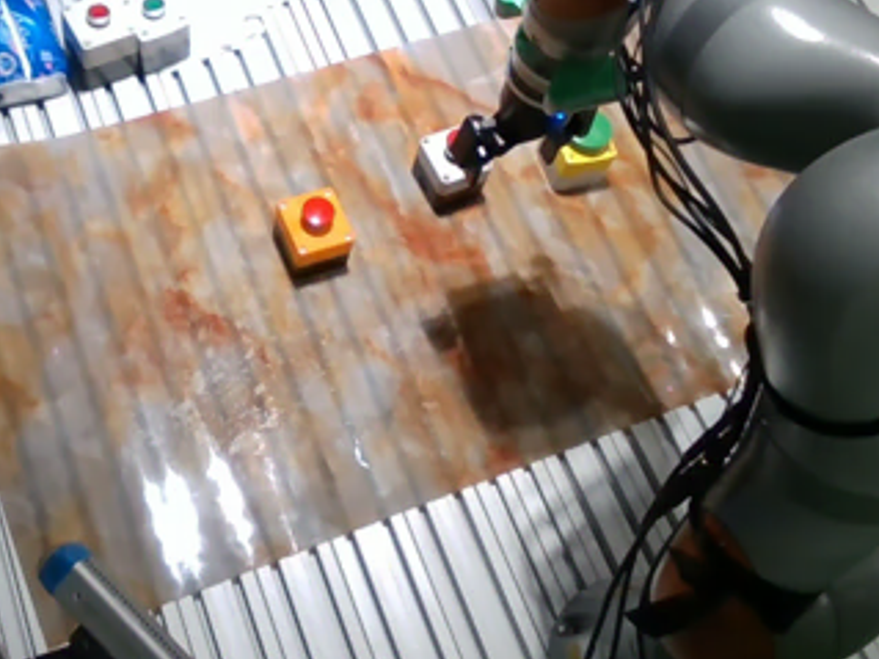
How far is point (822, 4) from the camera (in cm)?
82.7
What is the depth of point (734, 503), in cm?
92.5
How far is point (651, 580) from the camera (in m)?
0.996
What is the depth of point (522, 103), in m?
1.201
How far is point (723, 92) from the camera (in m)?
0.842
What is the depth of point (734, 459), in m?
0.935
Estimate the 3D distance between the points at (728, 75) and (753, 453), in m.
0.272
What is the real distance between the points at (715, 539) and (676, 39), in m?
0.369
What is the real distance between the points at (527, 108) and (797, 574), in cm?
50.9
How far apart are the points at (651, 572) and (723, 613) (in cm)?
7.5
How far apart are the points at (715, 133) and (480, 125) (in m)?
0.391
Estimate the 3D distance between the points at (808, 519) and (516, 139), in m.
0.516
